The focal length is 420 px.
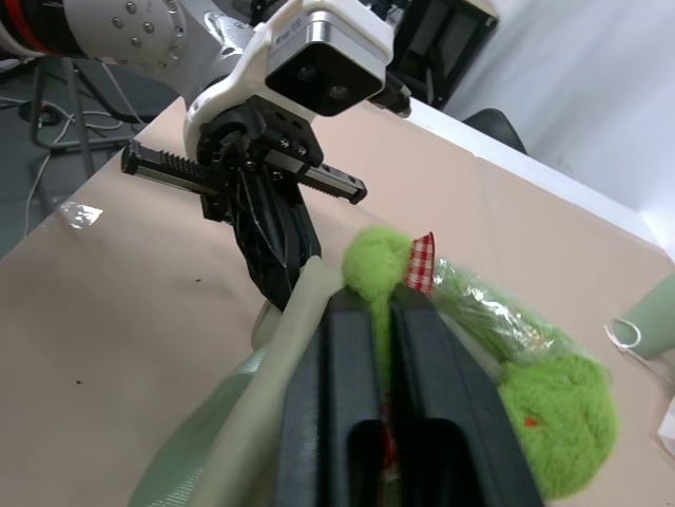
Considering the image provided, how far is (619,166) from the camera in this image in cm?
85.7

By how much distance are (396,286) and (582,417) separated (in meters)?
0.046

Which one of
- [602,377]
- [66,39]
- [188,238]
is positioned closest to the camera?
[602,377]

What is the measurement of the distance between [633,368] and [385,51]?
43.8 cm

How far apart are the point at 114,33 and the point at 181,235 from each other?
0.138 m

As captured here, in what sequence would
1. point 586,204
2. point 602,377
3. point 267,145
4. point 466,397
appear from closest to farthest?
point 466,397, point 602,377, point 267,145, point 586,204

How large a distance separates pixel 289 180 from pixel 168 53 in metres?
0.111

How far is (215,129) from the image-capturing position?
184 millimetres

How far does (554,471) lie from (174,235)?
0.285 metres

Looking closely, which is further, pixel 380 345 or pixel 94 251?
pixel 94 251

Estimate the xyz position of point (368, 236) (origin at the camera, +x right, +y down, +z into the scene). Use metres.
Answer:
(0.008, -0.004, 0.101)

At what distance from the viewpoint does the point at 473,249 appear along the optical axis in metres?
0.461

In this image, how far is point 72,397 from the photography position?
21.2cm

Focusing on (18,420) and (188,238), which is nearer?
(18,420)

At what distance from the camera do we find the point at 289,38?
15.9cm

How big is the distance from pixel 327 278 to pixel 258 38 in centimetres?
11.7

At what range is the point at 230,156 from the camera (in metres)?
0.181

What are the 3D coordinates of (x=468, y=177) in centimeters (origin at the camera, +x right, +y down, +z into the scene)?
(19.0, -10.7, 59.4)

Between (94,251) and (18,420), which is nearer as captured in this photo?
(18,420)

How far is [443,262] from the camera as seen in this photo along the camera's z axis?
0.365ft

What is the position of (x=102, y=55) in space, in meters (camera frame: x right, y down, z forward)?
(-0.129, -0.110, 0.229)

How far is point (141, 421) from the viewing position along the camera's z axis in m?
0.216

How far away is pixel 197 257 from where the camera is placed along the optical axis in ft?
0.992
